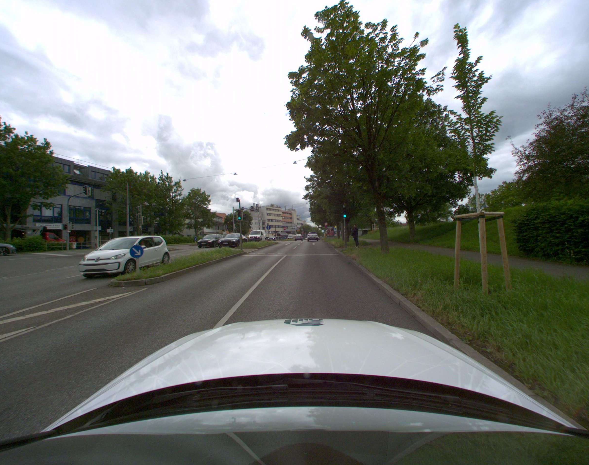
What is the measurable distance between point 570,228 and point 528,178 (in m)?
3.73

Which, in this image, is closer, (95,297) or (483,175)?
(95,297)

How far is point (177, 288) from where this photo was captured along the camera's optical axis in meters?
6.58

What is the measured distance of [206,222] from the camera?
69.4m

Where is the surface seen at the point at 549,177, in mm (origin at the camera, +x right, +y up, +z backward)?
(10765, 2296, -9718)

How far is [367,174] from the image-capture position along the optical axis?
38.0 feet

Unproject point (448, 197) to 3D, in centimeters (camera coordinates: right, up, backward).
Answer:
(1109, 247, -1681)

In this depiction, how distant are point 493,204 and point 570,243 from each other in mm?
56882

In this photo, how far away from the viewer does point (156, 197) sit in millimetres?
52559

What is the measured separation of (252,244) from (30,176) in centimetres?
3238

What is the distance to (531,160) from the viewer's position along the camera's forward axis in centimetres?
964

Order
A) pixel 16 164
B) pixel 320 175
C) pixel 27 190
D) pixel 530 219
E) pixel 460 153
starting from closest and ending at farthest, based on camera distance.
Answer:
pixel 460 153
pixel 530 219
pixel 320 175
pixel 16 164
pixel 27 190

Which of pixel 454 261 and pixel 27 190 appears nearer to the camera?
pixel 454 261

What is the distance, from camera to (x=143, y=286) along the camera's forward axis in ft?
23.2

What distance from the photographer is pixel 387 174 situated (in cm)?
1016

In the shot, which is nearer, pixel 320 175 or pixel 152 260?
pixel 152 260

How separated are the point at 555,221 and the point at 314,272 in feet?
26.6

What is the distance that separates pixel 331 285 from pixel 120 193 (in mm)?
45768

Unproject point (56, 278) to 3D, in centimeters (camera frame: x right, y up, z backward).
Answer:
(-919, -174, -947)

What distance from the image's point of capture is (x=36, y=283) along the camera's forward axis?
851 cm

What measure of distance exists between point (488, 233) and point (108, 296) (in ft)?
57.6

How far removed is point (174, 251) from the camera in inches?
483

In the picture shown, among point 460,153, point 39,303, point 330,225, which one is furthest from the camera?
point 330,225
